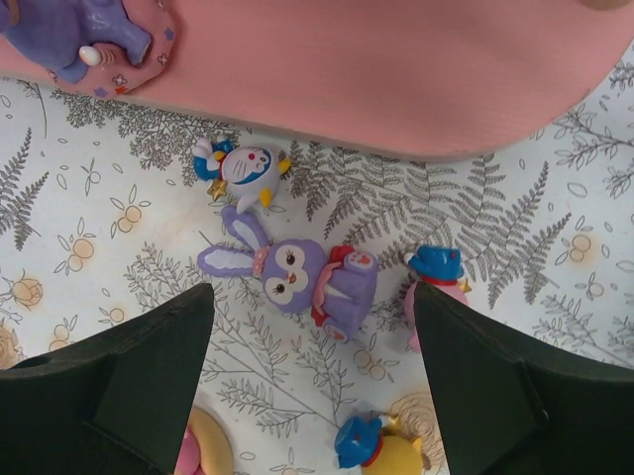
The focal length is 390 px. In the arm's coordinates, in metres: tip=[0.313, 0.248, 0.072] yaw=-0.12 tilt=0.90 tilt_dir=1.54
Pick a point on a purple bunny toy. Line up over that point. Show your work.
Purple bunny toy: pixel (302, 279)
Where the gripper would land: (321, 285)
Error right in the image ≈ -0.009 m
Error up in the image ≈ 0.003 m
Image right, in the arm's axes = (cos(yaw), sin(yaw)) = (cos(-0.12), sin(-0.12)) = (0.993, -0.120)
Image up, in the arm's axes = (-sin(yaw), cos(yaw)) = (0.120, 0.993)
Move = error right × image right + error up × image up = -0.009 × (0.993, -0.120) + 0.003 × (0.120, 0.993) = (-0.009, 0.004) m
Goal = tip + move = (0.313, 0.248) + (-0.009, 0.004) = (0.304, 0.252) m
Distance to move = √((-0.009)² + 0.004²) = 0.010 m
Lined up before the move (within 0.02 m)? 0.010 < 0.02, so yes
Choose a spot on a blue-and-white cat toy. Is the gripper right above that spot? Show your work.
Blue-and-white cat toy: pixel (245, 172)
Where the gripper would land: (321, 285)
Error right in the image ≈ -0.037 m
Error up in the image ≈ 0.053 m
Image right, in the arm's axes = (cos(yaw), sin(yaw)) = (cos(-0.12), sin(-0.12)) = (0.993, -0.120)
Image up, in the arm's axes = (-sin(yaw), cos(yaw)) = (0.120, 0.993)
Move = error right × image right + error up × image up = -0.037 × (0.993, -0.120) + 0.053 × (0.120, 0.993) = (-0.030, 0.057) m
Goal = tip + move = (0.313, 0.248) + (-0.030, 0.057) = (0.283, 0.305) m
Distance to move = √((-0.030)² + 0.057²) = 0.064 m
Lined up (within 0.02 m)? 0.064 ≥ 0.02, so no
